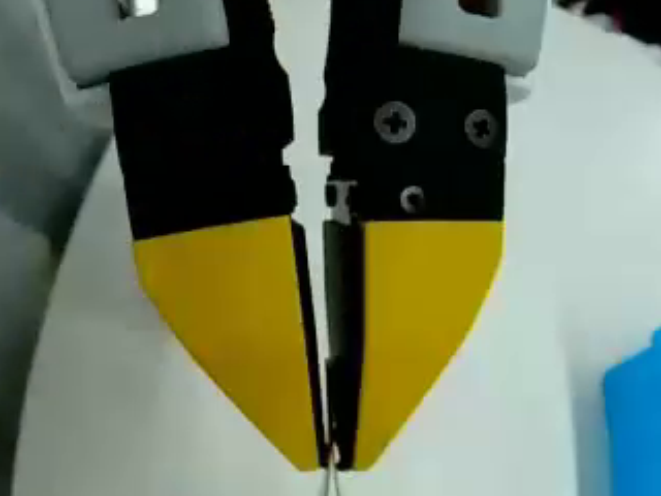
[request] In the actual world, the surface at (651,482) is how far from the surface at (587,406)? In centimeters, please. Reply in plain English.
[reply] distance from the surface at (651,482) to the surface at (587,406) is roughly 5.9 centimeters
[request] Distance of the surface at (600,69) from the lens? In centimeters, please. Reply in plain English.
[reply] From the viewpoint of this photo, the surface at (600,69) is 46.5 centimeters away.
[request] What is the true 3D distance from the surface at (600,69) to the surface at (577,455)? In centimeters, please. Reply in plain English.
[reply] From the surface at (600,69) to the surface at (577,455) it is 50.4 centimeters.
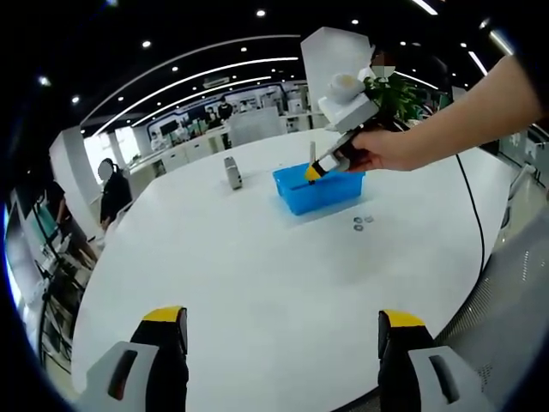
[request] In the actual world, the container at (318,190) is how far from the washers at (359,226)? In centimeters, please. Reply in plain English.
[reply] distance from the container at (318,190) to the washers at (359,226) is roughly 9.7 centimeters
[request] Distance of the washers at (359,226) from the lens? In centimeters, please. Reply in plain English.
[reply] From the viewpoint of this photo, the washers at (359,226) is 29.0 centimeters away.
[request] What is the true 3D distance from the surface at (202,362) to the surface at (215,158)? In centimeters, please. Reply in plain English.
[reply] From the surface at (202,362) to the surface at (215,158) it is 91.8 centimeters.
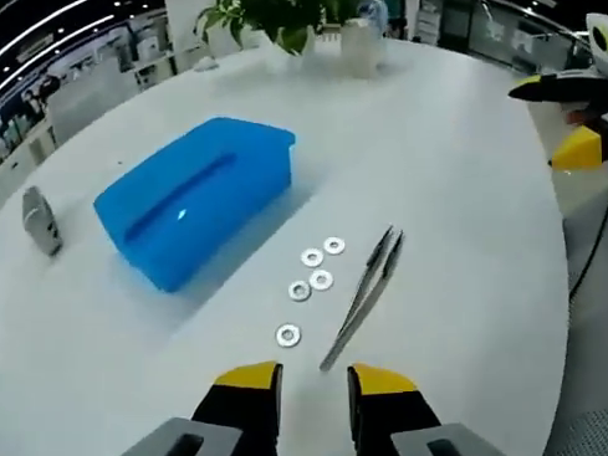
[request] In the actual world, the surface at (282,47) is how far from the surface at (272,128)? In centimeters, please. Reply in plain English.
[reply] distance from the surface at (282,47) to the surface at (272,128) is roughly 41.7 centimeters
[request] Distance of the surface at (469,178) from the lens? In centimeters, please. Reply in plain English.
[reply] From the viewpoint of this photo, the surface at (469,178) is 25.0 centimeters away.
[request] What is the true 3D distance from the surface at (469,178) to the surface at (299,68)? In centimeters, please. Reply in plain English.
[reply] From the surface at (469,178) to the surface at (299,68) it is 53.8 centimeters.
